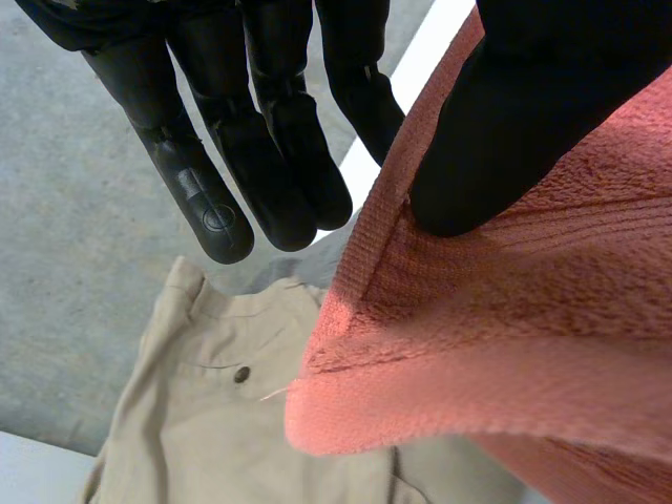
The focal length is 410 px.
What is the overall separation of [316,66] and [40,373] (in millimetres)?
543

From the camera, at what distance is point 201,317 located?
0.39m

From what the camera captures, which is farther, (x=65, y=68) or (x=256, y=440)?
(x=65, y=68)

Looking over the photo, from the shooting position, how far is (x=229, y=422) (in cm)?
28.9

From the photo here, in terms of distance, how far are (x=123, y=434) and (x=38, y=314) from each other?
309 mm

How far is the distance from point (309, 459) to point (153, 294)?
39.1 cm

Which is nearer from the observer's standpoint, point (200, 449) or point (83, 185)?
point (200, 449)

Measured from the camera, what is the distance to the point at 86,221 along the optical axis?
1.659ft

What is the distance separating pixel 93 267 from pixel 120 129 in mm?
175

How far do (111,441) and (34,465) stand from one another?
29.6 cm

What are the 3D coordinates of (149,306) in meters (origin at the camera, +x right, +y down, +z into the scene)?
(-0.249, 0.067, 0.545)

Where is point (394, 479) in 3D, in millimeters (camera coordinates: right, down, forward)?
(28, 109, 200)

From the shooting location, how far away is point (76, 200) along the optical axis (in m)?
0.50

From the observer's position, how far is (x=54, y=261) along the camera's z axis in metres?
0.50

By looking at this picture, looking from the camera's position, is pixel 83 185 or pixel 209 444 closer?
pixel 209 444

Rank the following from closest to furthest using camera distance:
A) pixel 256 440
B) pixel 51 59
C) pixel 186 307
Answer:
1. pixel 256 440
2. pixel 186 307
3. pixel 51 59

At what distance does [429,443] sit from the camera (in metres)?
0.20

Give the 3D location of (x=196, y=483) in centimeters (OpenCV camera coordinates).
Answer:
(-8.9, 14.5, 26.0)

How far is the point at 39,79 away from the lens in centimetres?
47.0

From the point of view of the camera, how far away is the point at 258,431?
0.27 m

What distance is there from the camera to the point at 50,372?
20.27 inches

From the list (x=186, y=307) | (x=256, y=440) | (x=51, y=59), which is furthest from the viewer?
(x=51, y=59)

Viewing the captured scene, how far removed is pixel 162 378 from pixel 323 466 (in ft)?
0.55
